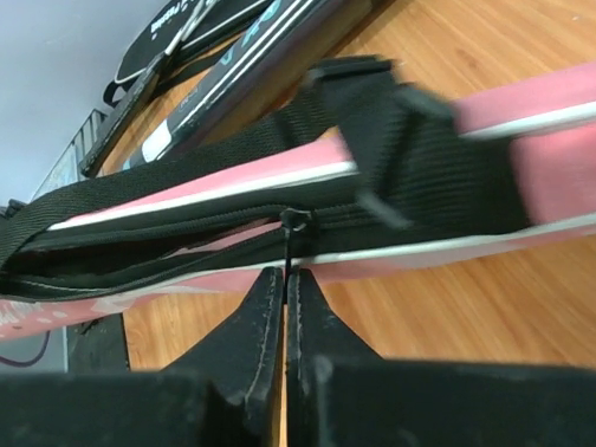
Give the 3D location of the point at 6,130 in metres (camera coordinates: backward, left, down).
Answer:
(-0.831, 0.488, -0.155)

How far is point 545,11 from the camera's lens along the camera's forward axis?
329mm

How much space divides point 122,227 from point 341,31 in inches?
12.42

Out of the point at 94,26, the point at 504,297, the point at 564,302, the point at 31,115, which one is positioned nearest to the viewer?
the point at 564,302

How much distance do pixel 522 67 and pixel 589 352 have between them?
180 mm

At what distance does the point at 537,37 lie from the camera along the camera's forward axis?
32.8cm

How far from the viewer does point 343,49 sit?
1.496 ft

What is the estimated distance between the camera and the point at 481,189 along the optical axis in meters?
0.130

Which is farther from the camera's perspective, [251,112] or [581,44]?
[251,112]

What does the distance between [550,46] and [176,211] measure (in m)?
0.269

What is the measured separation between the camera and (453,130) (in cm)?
12.7

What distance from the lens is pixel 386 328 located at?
34.1 centimetres

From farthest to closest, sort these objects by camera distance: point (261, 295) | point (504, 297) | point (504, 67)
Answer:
1. point (504, 67)
2. point (504, 297)
3. point (261, 295)

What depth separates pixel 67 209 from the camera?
0.703 ft

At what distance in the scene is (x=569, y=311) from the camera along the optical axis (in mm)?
267

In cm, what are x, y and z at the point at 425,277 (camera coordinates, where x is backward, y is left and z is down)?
(-33.1, -8.2, 3.5)

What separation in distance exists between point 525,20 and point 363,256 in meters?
0.268

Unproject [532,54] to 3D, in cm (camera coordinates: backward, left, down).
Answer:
(-32.6, -15.0, -10.8)

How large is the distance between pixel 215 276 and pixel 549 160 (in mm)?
110

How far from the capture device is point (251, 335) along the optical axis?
0.306 feet

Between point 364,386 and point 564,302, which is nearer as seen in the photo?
point 364,386

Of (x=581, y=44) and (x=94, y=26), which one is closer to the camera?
(x=581, y=44)
